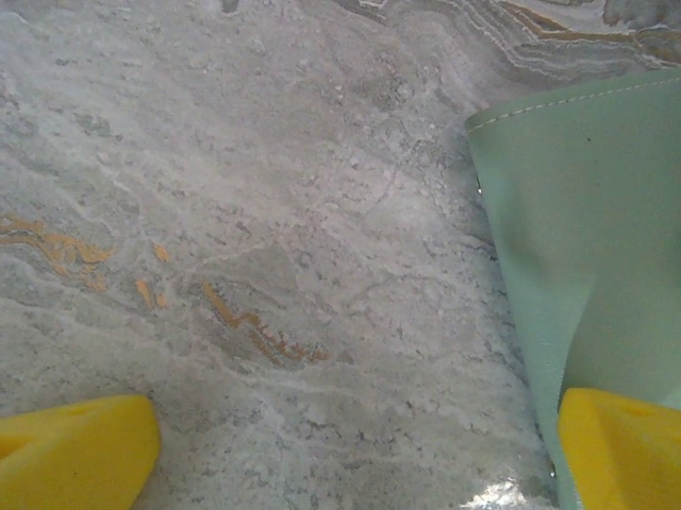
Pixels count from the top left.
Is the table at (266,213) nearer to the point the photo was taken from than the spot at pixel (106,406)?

No

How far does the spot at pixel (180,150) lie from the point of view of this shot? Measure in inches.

Around 3.9 in

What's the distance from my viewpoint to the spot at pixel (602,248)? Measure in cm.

Around 9.6 cm

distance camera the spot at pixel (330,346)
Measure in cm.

Around 10.1 cm

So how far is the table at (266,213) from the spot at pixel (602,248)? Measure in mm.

Around 79 mm

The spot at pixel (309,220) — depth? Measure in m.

Around 0.103 m

